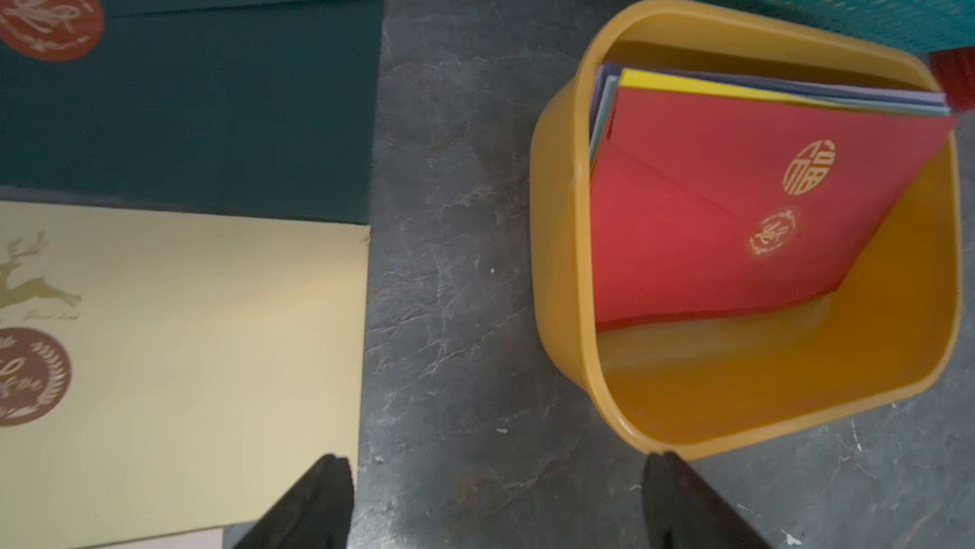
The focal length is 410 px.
sideways alignment to the round brown seal seen at (9, 375):
left: 16.0 centimeters
lateral correction for the yellow envelope seen at (136, 354):
left
TCP delta to the red envelope seen at (743, 195):
right: 11.4 centimeters; up: 1.7 centimeters; forward: 11.5 centimeters
finger-to-dark green envelope seen at (214, 108) gap:
15.7 centimeters
